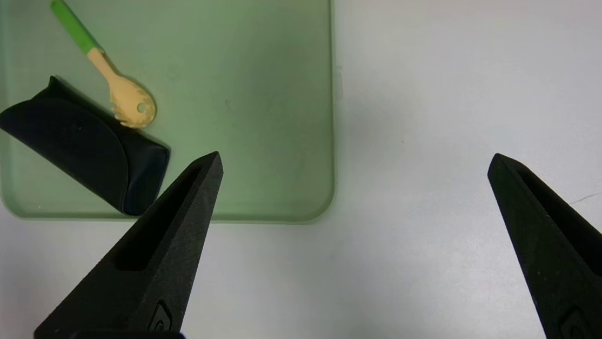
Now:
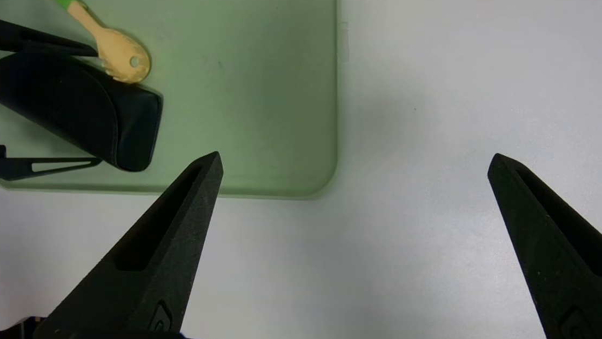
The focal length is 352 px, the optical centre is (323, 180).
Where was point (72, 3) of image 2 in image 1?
[92, 49]
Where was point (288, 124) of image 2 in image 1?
[287, 155]
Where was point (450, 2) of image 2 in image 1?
[428, 49]
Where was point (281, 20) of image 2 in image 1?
[280, 63]
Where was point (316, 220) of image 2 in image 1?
[315, 243]
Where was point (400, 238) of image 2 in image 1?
[391, 257]
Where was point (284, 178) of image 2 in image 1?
[285, 204]
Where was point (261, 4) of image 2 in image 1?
[262, 49]
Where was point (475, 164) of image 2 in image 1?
[456, 188]
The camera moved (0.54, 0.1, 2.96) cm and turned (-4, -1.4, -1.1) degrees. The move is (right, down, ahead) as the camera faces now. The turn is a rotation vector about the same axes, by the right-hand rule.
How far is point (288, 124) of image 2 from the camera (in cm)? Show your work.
Same point in image 1: (287, 155)
Lens distortion: small
Corrected for the turn = (287, 155) rotated by (4, 1.4, 1.1) degrees = (296, 130)
Disparity in x = 296 − 288 = 8 px, too small to triangulate
Depth by eye ≈ 29.4 cm
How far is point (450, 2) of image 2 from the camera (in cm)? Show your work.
Same point in image 1: (428, 49)
Lens distortion: small
Corrected for the turn = (428, 49) rotated by (4, 1.4, 1.1) degrees = (443, 21)
Disparity in y = 21 − 2 = 19 px
Pixels from centre = 21 − 180 = -159 px
Depth = (focal length × move down − pixels from centre × move ahead) ÷ disparity = (352 × 0.1 − (-159) × 2.96) ÷ 19 = (35.2 − (-470.64)) ÷ 19 = 505.84 ÷ 19 = 26.6 cm
